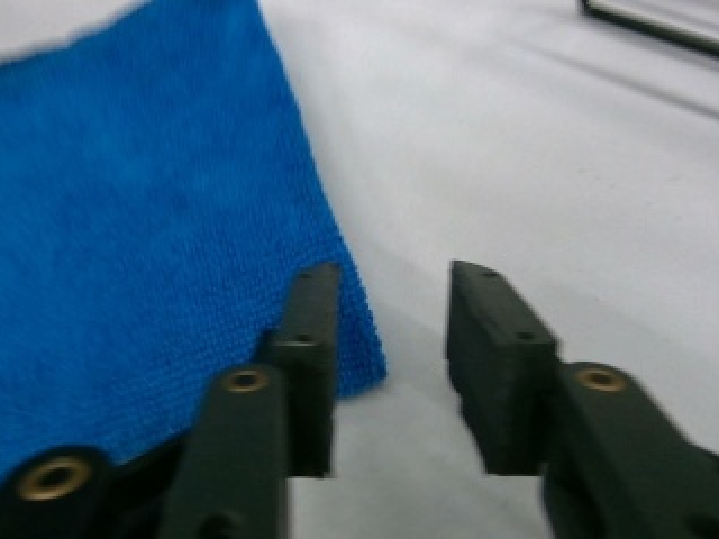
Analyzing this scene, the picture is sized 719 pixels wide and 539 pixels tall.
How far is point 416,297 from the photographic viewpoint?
0.445ft

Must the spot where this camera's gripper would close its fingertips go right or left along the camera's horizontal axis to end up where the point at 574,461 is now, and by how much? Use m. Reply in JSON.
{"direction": "right", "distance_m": 0.022}

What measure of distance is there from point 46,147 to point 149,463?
0.148 meters

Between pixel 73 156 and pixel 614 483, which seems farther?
pixel 73 156

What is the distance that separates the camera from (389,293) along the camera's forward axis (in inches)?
5.39

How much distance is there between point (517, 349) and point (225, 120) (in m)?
0.131

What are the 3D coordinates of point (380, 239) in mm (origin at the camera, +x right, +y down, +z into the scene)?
(6, -9, 145)

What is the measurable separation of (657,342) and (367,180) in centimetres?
9.2

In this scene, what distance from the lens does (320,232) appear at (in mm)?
133

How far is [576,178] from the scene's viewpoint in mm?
149

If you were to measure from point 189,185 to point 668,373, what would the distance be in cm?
14.3

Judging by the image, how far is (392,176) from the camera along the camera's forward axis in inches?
6.12

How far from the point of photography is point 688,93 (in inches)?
6.26

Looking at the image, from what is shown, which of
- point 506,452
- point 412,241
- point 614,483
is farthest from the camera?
point 412,241

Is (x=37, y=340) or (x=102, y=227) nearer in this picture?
(x=37, y=340)

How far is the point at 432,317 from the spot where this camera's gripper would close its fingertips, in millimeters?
25

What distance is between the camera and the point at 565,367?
0.238ft

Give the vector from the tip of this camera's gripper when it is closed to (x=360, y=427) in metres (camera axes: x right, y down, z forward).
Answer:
(-0.007, 0.033, 0.009)

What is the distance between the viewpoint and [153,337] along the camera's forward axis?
118 millimetres

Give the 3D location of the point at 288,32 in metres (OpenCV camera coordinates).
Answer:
(-0.028, -0.094, 0.192)

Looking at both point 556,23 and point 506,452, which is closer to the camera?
point 506,452

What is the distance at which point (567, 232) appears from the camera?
0.140 m

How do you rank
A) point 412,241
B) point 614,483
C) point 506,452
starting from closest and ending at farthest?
point 614,483 < point 506,452 < point 412,241

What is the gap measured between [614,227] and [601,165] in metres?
0.023

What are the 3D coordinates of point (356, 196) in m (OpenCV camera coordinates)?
(-0.001, -0.023, 0.153)

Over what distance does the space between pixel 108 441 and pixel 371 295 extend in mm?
72

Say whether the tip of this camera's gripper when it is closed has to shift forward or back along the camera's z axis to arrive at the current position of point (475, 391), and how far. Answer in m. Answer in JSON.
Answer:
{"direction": "back", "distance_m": 0.028}
